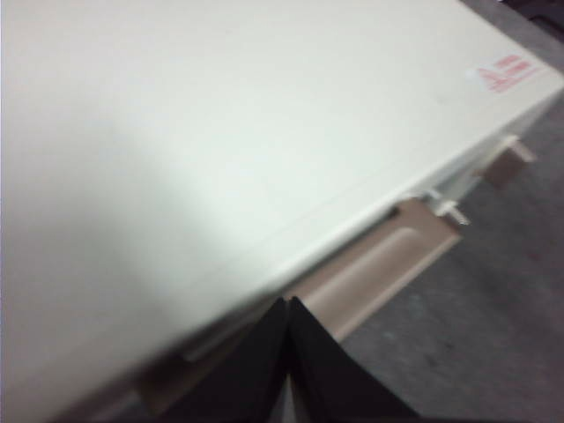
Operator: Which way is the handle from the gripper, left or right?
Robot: Right
